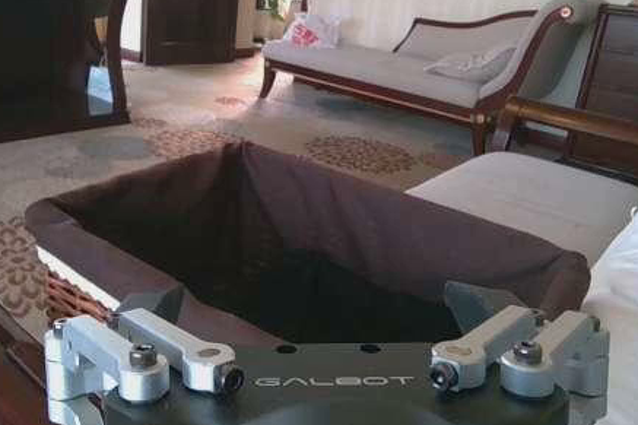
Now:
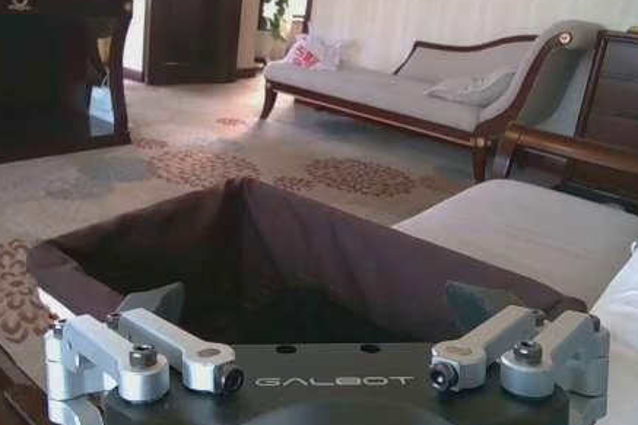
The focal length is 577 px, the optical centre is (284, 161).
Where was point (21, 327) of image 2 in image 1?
[23, 302]
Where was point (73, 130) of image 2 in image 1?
[72, 109]
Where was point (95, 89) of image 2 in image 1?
[93, 68]
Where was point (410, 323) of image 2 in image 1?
[410, 283]
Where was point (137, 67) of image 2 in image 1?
[135, 48]
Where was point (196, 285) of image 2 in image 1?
[195, 249]
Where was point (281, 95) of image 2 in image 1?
[280, 74]
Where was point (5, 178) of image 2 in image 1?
[4, 158]
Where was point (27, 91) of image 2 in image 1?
[24, 71]
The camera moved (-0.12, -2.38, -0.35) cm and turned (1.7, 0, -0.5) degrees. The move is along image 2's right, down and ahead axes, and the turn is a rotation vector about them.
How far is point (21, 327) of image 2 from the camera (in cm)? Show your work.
Match in image 1: (23, 302)
Lens distortion: small
Corrected for the turn = (23, 302) rotated by (-1.7, 0, 0.5) degrees = (20, 318)
Disparity in y = 318 − 327 = -9 px, too small to triangulate
Depth by eye ≈ 142.7 cm
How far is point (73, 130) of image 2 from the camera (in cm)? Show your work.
Match in image 1: (72, 109)
Lens distortion: small
Corrected for the turn = (72, 109) rotated by (-1.7, 0, 0.5) degrees = (73, 124)
Disparity in y = 124 − 130 = -6 px, too small to triangulate
Depth by eye ≈ 281.4 cm
